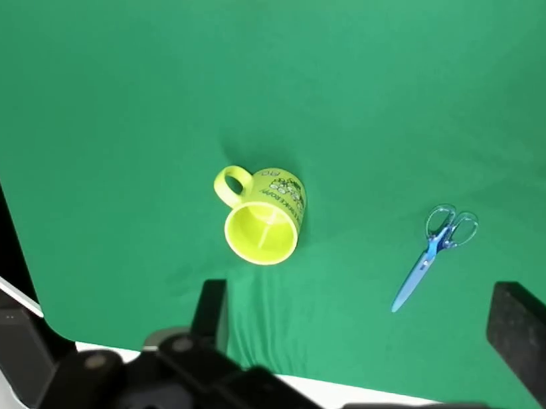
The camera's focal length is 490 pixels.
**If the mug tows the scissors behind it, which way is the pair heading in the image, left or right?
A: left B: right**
A

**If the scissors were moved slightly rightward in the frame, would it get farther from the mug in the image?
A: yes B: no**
A

